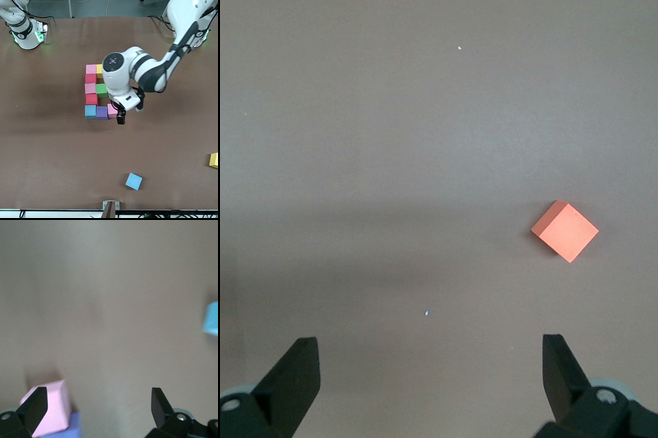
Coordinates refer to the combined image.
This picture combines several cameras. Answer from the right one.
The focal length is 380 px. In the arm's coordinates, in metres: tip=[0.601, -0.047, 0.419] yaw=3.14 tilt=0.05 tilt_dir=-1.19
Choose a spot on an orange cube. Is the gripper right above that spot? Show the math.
Orange cube: at (566, 232)
Going straight down, the gripper lands at: (452, 225)
Gap right in the picture ≈ 0.159 m
Gap up in the picture ≈ -0.005 m
Picture right, in the arm's axes = (cos(yaw), sin(yaw)) = (cos(3.14), sin(3.14)) = (-1.000, 0.002)
Picture up, in the arm's axes = (-sin(yaw), cos(yaw)) = (-0.002, -1.000)
Move = gap right × picture right + gap up × picture up = 0.159 × (-1.000, 0.002) + (-0.005) × (-0.002, -1.000) = (-0.159, 0.005) m
Goal = tip + move = (0.601, -0.047) + (-0.159, 0.005) = (0.442, -0.042) m
Length of the move = √((-0.159)² + 0.005²) = 0.159 m
Lined up (within 0.02 m)? 0.159 ≥ 0.02, so no
